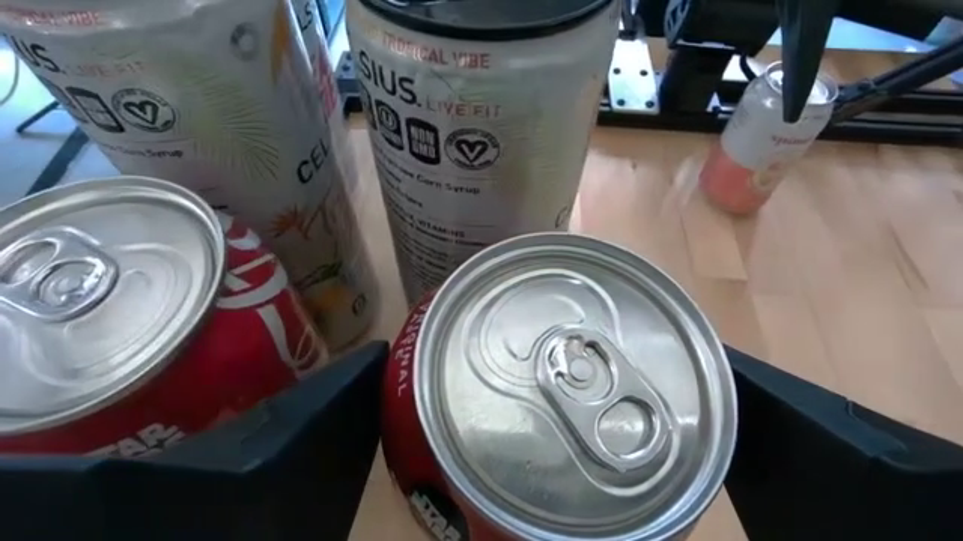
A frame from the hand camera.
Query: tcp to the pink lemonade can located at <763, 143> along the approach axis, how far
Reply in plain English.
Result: The gripper's remaining advance to be level with the pink lemonade can located at <763, 143> is 30.8 cm.
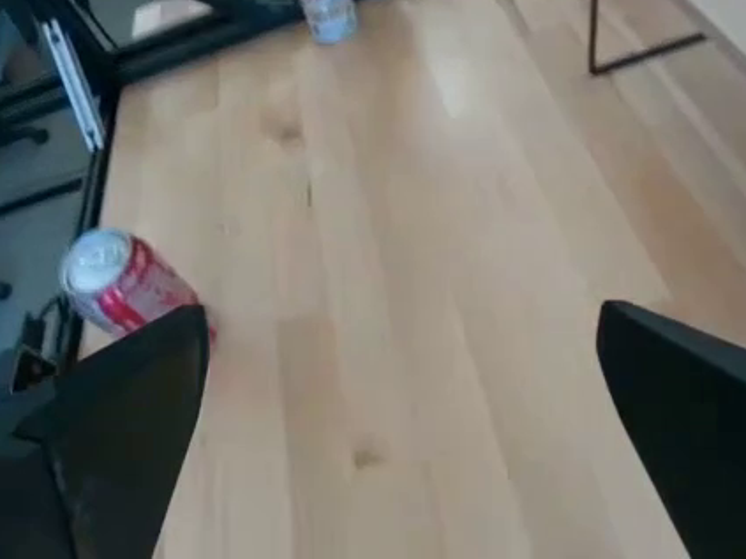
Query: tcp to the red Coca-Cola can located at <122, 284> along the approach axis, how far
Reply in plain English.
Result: The gripper's remaining advance to be level with the red Coca-Cola can located at <122, 284> is 24.7 cm.
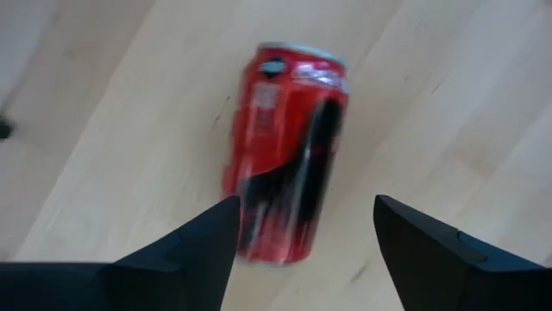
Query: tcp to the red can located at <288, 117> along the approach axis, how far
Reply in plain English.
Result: The gripper's remaining advance to be level with the red can located at <288, 117> is 4.0 cm.
